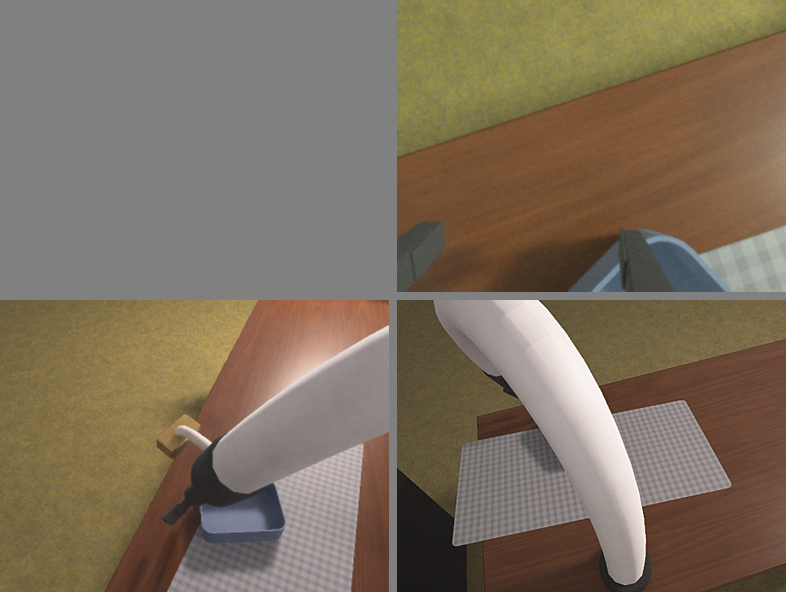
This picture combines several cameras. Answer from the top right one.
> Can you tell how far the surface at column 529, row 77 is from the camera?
The surface at column 529, row 77 is at a depth of 81.6cm.
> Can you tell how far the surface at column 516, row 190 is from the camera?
The surface at column 516, row 190 is at a depth of 17.1cm.
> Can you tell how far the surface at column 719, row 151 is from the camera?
The surface at column 719, row 151 is at a depth of 18.4cm.
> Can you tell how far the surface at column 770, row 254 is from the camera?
The surface at column 770, row 254 is at a depth of 17.5cm.
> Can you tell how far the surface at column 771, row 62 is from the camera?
The surface at column 771, row 62 is at a depth of 19.8cm.
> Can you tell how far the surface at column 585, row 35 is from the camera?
The surface at column 585, row 35 is at a depth of 85.1cm.
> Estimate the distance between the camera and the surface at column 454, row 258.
The distance from the camera to the surface at column 454, row 258 is 16.2cm.
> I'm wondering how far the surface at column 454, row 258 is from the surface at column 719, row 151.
The surface at column 454, row 258 lies at a distance from the surface at column 719, row 151 of about 16.0cm.
